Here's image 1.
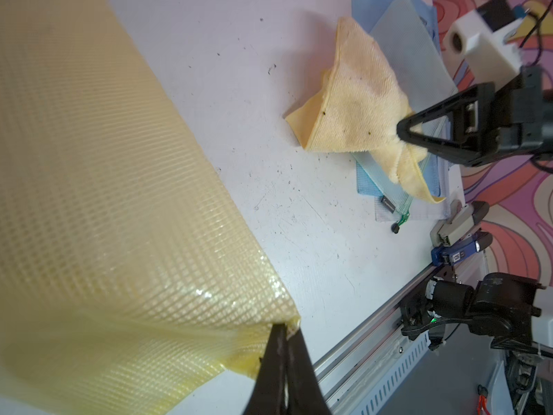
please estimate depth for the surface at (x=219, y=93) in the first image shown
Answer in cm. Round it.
25
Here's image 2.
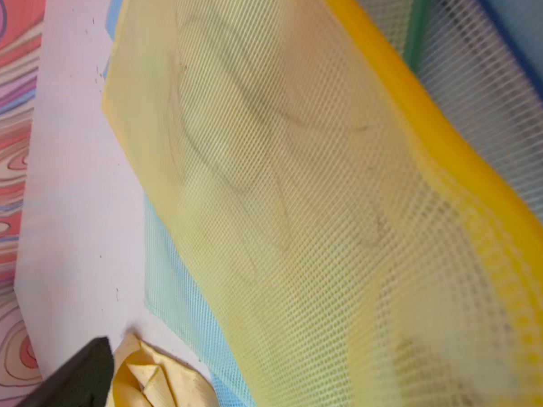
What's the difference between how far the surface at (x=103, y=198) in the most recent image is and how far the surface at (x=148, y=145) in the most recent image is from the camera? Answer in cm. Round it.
9
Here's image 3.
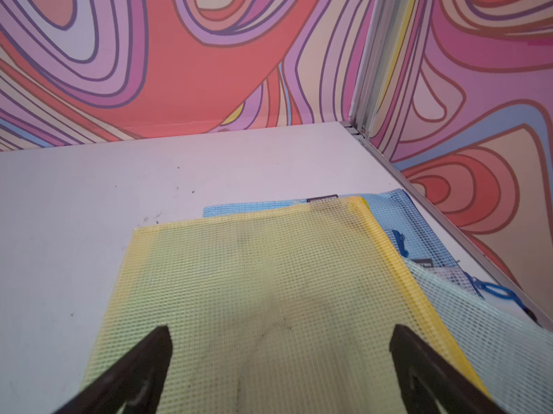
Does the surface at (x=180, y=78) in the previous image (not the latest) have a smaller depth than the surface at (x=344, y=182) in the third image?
yes
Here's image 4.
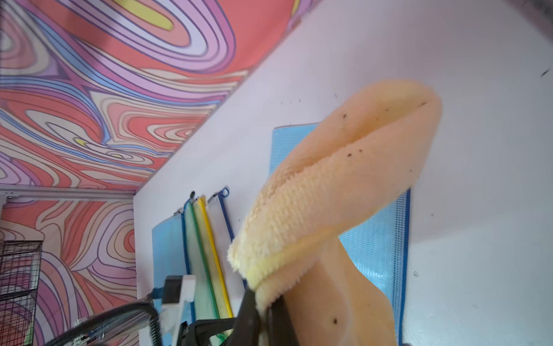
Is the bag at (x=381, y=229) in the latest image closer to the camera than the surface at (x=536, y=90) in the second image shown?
no
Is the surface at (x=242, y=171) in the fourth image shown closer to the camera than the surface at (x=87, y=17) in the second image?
no
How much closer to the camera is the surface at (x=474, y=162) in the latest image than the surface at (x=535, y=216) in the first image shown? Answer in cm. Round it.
27
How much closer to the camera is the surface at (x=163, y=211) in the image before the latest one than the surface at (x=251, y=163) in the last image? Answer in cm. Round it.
19
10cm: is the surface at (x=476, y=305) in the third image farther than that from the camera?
yes
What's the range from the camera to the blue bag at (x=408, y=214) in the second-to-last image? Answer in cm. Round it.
26
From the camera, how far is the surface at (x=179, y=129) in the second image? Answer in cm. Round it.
25
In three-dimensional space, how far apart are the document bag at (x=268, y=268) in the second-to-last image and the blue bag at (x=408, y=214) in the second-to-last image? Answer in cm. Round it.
17
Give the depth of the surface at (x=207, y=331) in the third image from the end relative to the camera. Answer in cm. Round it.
28
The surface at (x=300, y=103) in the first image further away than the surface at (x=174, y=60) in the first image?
yes
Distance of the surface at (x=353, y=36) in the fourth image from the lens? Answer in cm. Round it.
35
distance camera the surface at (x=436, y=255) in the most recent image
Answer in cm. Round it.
26
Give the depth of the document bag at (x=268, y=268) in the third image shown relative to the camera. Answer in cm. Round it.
21
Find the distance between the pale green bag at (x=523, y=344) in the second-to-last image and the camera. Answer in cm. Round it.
16
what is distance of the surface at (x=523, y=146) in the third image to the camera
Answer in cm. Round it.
23
